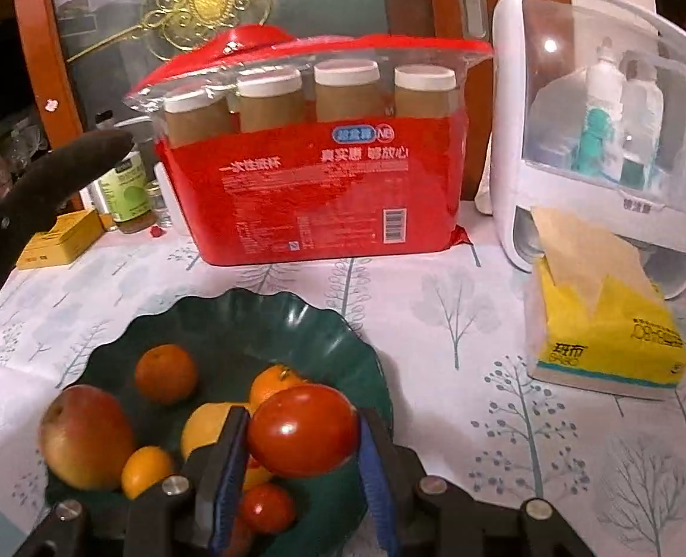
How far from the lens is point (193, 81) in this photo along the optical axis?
27.1 cm

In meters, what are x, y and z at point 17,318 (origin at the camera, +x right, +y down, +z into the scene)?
(-0.440, 0.040, 0.344)

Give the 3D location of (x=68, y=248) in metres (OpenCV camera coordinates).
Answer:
(-0.419, -0.060, 0.444)

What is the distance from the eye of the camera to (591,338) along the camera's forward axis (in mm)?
202

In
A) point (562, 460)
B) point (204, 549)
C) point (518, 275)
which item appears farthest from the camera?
point (518, 275)

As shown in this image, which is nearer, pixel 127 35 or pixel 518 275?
pixel 518 275

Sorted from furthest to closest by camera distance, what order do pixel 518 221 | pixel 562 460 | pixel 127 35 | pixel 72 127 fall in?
pixel 72 127
pixel 127 35
pixel 518 221
pixel 562 460

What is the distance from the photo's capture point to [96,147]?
167mm

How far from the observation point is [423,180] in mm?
320

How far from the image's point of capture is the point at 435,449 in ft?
0.660

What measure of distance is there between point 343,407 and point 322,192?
251 mm

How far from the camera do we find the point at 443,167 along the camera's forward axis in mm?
316

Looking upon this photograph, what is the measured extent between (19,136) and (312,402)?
1.815m

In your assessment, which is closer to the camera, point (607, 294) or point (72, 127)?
point (607, 294)

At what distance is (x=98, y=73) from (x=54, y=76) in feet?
0.326

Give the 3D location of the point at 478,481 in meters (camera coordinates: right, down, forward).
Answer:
(0.084, 0.116, 0.180)

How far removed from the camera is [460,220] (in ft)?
1.450

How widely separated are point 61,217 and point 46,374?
0.391 meters

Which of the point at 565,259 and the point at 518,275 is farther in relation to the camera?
the point at 518,275

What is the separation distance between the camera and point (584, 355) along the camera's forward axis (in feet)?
0.679

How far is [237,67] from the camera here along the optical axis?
0.271 m

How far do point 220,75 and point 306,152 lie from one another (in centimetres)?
10.8

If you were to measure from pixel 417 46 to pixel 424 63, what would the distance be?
21 mm
